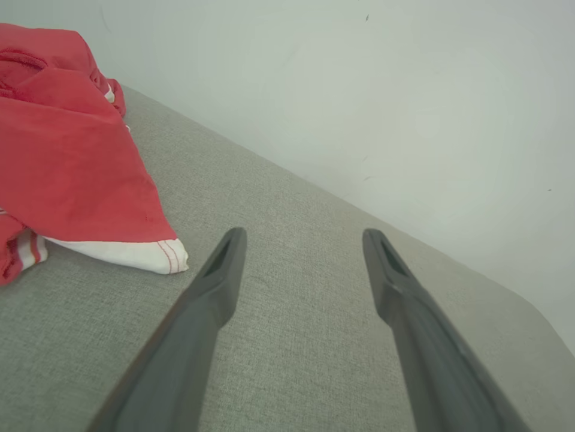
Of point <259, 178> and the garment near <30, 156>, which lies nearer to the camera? the garment near <30, 156>
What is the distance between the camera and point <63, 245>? approximately 6.9 inches
